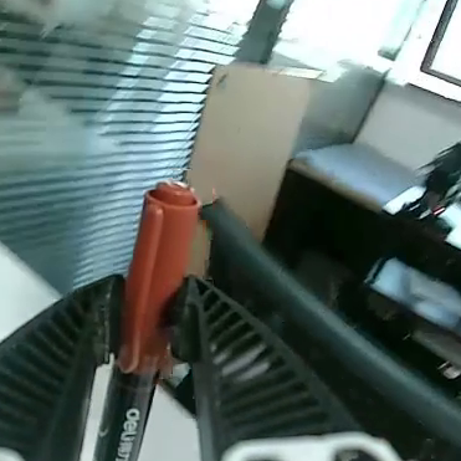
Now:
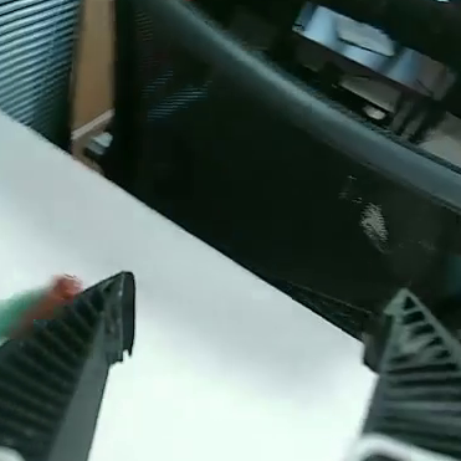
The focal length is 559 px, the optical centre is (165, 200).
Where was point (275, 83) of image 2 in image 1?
[353, 346]
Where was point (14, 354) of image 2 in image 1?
on the gripper
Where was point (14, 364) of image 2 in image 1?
on the gripper
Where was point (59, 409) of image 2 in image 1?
on the gripper
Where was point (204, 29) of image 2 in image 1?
[290, 289]
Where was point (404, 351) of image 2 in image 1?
on the gripper
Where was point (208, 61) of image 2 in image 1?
[291, 317]
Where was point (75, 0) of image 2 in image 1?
hidden
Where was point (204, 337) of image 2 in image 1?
out of view
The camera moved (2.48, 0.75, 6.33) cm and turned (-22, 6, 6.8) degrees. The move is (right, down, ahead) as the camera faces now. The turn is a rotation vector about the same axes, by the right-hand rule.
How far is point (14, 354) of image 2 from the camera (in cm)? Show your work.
Same point in image 1: it moves with the camera, so can't triangulate
Depth by eye ≈ 10.1 cm
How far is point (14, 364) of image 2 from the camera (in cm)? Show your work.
Same point in image 1: it moves with the camera, so can't triangulate
Depth by eye ≈ 9.9 cm
